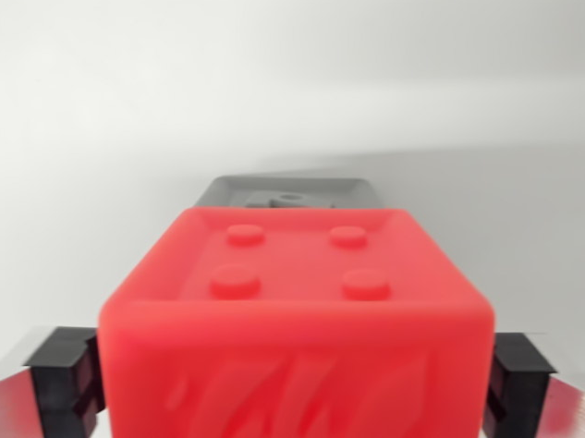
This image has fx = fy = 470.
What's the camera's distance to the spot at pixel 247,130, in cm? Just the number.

16.3

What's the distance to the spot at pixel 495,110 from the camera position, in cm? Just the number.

16.1

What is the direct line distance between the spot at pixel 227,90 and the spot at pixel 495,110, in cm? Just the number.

9.2

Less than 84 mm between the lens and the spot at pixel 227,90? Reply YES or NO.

NO

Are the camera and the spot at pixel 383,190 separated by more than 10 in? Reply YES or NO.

NO

